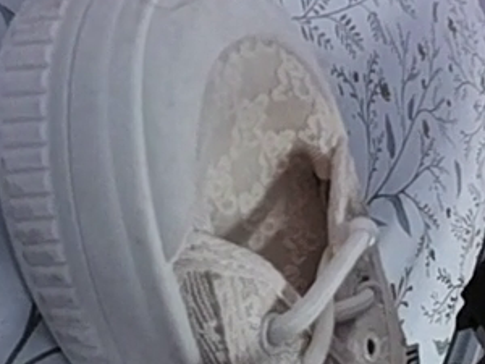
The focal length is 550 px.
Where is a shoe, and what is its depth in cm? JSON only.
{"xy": [194, 230], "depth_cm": 10.4}
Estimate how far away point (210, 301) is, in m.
0.104
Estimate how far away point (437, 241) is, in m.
0.313
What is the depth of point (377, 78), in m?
0.282
